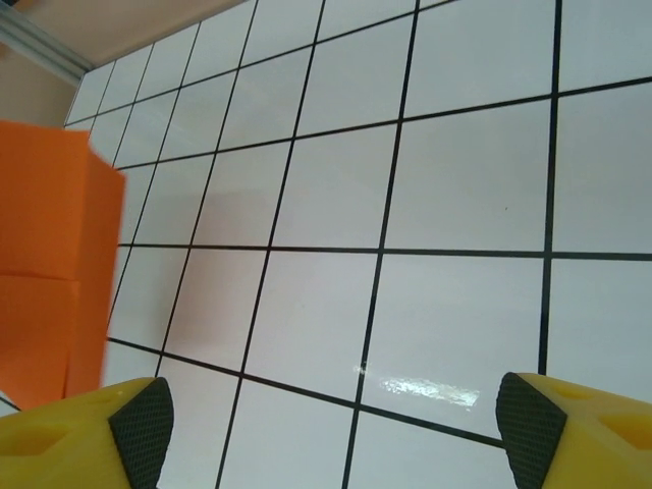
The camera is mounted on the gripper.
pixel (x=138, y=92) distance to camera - 0.544 m
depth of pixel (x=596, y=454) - 0.060 m
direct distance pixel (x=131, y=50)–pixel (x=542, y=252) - 0.646 m
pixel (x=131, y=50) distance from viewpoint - 0.609 m
